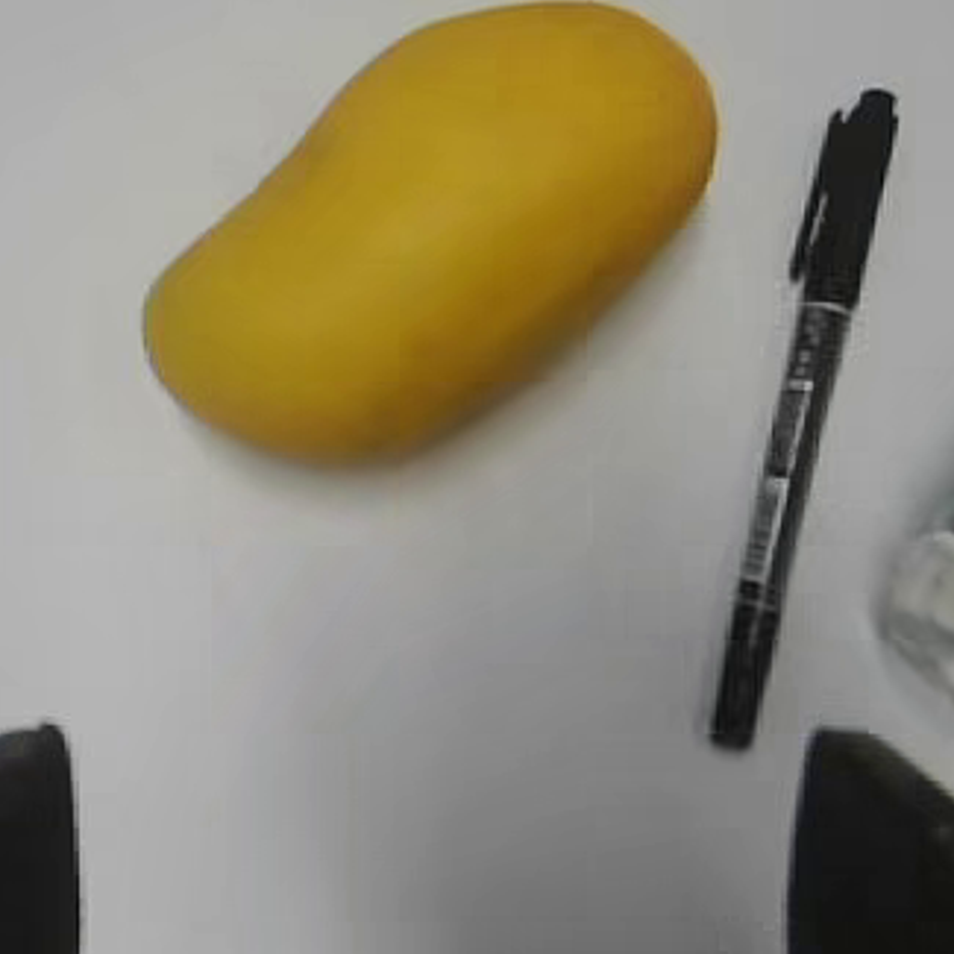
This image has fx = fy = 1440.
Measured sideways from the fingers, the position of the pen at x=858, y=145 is 9.0 centimeters to the right.
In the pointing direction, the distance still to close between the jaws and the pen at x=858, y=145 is 20.1 centimeters.
